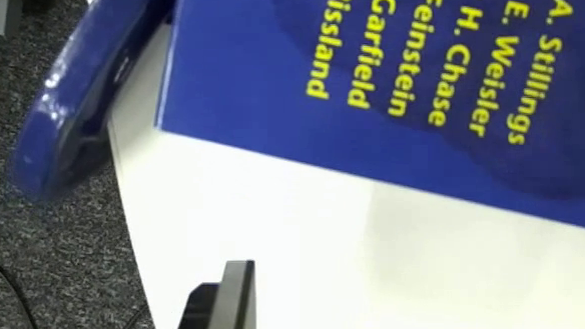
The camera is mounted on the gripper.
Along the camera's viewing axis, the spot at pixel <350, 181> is 21.5 cm out.
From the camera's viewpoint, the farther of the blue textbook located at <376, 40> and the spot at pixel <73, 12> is the spot at pixel <73, 12>.
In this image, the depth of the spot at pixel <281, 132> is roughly 14.1 cm.
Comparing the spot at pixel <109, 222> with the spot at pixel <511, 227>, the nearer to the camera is the spot at pixel <511, 227>.
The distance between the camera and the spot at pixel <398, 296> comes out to 22.3 cm.
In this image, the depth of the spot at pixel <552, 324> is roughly 22.6 cm.
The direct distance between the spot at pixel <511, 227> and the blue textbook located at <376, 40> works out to 10.8 cm.
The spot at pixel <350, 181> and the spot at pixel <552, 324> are 8.5 cm apart.
